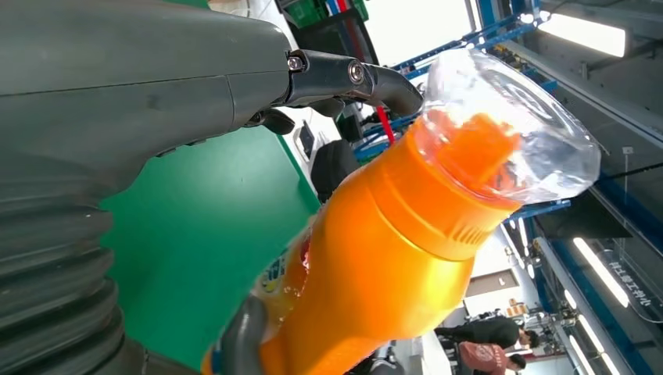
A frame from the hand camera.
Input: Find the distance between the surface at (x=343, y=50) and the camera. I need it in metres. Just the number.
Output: 1.63
